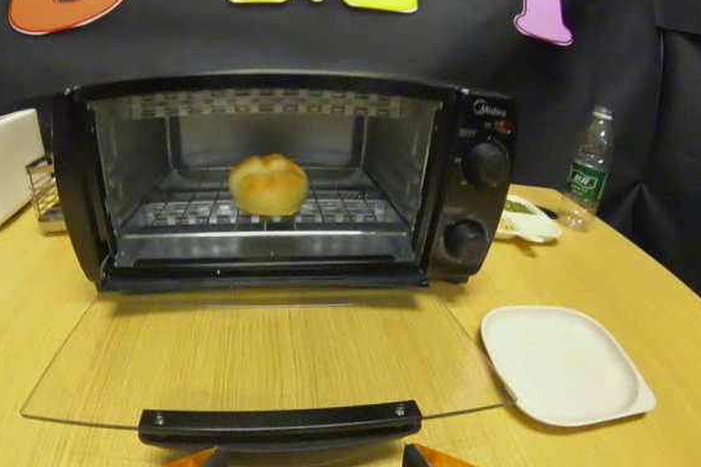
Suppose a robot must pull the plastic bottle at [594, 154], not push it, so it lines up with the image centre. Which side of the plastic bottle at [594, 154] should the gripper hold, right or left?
left
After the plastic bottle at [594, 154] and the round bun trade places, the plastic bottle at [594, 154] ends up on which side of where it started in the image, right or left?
left
